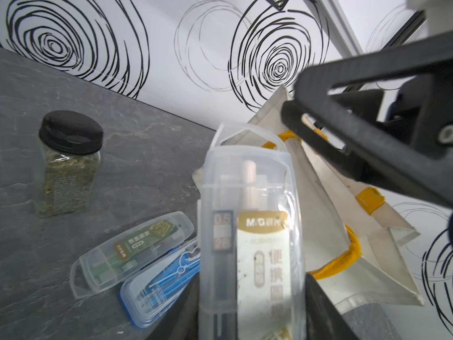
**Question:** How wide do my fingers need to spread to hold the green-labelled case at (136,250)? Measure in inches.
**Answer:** 1.8 inches

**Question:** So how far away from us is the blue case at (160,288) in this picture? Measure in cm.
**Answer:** 21.1 centimeters

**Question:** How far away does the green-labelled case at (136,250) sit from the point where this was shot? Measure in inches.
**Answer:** 8.6 inches

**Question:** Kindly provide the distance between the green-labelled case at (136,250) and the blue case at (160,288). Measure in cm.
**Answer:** 4.9 centimeters

